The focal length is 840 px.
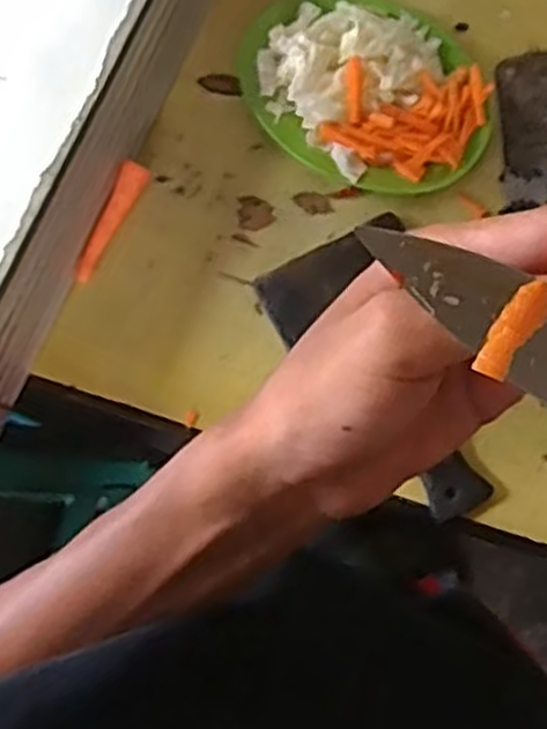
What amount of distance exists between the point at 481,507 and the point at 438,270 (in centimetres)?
53.5

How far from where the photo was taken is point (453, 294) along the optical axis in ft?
0.66

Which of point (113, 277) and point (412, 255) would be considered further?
point (113, 277)

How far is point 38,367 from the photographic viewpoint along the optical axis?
0.80m

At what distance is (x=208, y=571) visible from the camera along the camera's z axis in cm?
28.9

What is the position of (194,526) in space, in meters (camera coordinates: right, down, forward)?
(-0.024, 0.052, 0.276)

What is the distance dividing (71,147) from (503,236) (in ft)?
1.89

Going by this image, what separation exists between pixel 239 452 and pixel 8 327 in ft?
1.76

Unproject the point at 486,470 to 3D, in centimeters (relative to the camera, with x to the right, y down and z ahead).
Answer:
(18.3, 9.0, 70.0)

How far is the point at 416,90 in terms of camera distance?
758 millimetres

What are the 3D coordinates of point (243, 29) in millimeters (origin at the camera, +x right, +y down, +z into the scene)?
(-26, -333, 851)

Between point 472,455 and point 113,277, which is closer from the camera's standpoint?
point 472,455

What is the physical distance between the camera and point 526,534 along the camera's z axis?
688mm

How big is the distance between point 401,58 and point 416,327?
615 millimetres

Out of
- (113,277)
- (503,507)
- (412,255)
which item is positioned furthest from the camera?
(113,277)

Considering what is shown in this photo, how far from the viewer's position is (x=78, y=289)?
81.1 centimetres

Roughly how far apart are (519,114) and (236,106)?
27.4 cm

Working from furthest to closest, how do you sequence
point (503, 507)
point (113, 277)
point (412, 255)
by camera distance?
point (113, 277), point (503, 507), point (412, 255)

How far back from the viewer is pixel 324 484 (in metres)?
0.26

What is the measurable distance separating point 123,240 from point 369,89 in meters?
0.27

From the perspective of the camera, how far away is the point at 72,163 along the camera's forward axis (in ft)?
2.44

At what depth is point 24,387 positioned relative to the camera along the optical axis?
0.80 meters

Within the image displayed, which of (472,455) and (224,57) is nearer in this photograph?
(472,455)
